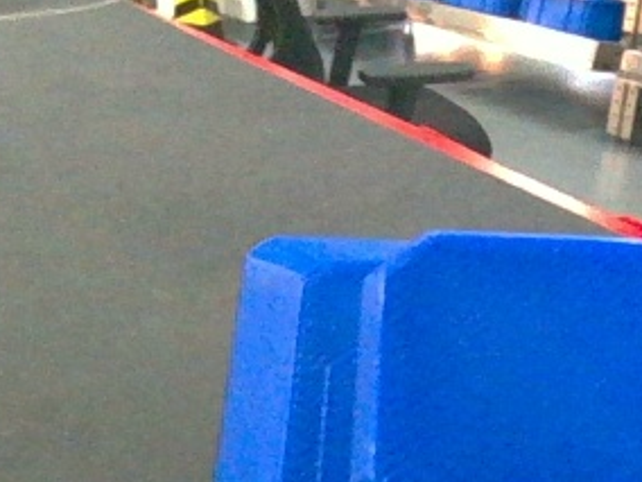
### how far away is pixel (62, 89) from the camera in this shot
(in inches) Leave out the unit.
42.2

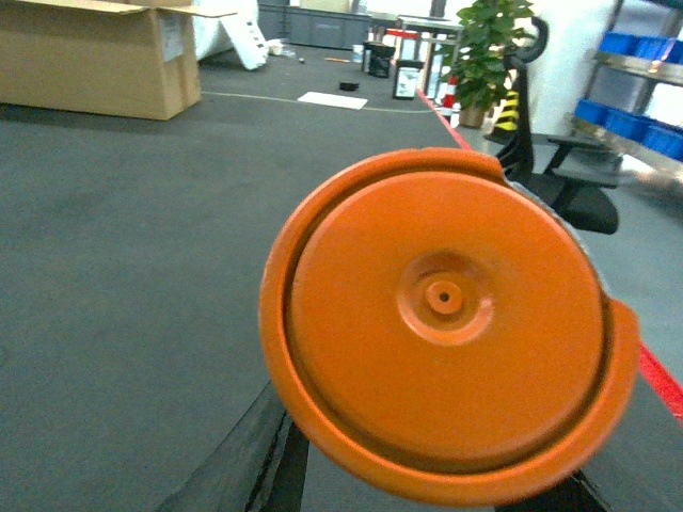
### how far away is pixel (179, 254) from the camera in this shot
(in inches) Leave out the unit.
22.9

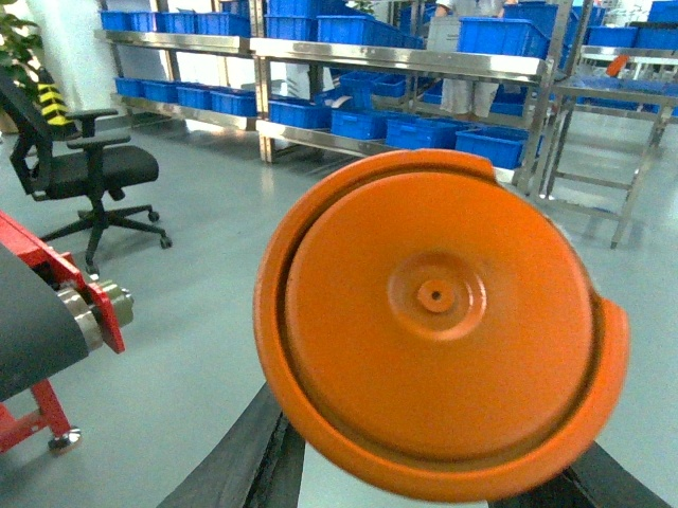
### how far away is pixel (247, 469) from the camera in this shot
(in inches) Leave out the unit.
2.5

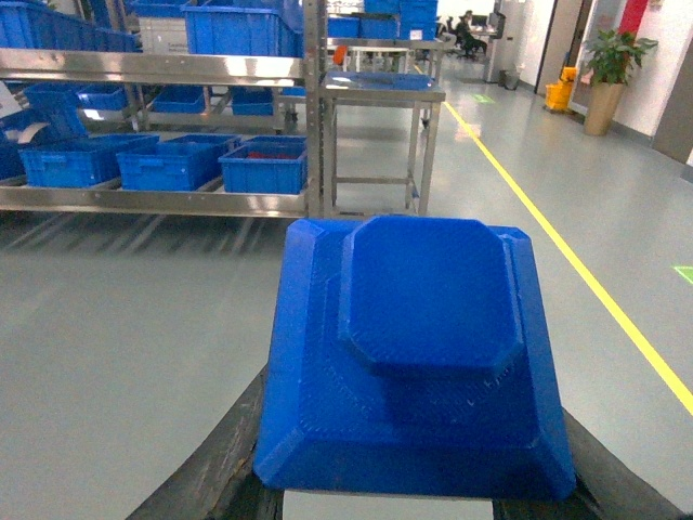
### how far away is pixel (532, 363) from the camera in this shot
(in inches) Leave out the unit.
2.7

